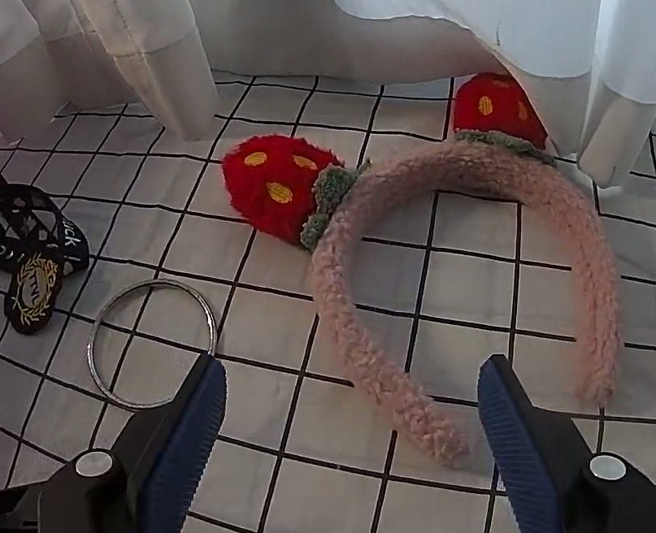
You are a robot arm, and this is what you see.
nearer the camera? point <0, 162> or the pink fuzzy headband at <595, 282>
the pink fuzzy headband at <595, 282>

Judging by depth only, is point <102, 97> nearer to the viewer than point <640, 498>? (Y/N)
N

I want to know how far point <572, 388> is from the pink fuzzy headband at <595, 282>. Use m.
0.051 meters

